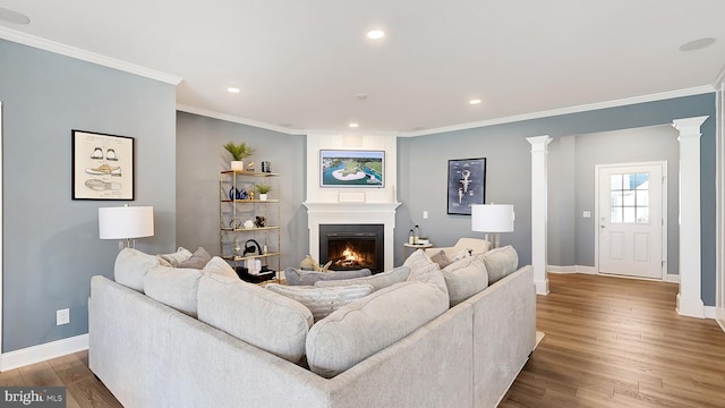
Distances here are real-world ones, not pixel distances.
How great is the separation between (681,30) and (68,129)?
4.82 meters

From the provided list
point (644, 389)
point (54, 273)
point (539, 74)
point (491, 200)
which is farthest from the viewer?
point (491, 200)

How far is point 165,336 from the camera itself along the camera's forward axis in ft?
5.30

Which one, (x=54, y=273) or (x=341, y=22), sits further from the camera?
(x=54, y=273)

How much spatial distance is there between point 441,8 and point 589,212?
5696mm

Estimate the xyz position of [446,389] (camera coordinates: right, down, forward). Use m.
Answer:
(0.37, 0.81, 1.50)

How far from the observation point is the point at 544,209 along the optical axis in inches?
188

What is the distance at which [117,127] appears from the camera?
3.14 m

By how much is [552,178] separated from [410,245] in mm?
3010

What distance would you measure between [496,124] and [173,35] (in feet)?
14.2

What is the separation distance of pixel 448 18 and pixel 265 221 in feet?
13.1

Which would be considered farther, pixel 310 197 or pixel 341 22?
pixel 310 197

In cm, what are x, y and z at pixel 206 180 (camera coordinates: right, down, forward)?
(-217, -32, 479)

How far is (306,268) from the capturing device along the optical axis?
4047 mm

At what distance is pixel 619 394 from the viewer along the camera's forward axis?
2271 mm

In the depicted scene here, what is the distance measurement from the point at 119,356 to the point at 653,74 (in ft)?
16.3

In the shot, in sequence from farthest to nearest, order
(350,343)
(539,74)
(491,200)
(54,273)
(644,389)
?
(491,200), (539,74), (54,273), (644,389), (350,343)

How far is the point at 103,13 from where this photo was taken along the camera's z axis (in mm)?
2295

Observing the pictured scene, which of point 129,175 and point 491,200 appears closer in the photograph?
point 129,175

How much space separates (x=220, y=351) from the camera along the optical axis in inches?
51.4

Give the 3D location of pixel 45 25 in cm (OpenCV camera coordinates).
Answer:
(-227, -128, 246)

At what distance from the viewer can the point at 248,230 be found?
5.05 meters

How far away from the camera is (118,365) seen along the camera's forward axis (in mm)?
2057
